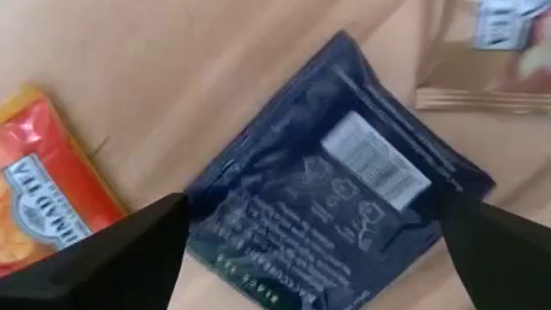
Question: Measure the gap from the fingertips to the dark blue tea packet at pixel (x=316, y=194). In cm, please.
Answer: 0.7 centimeters

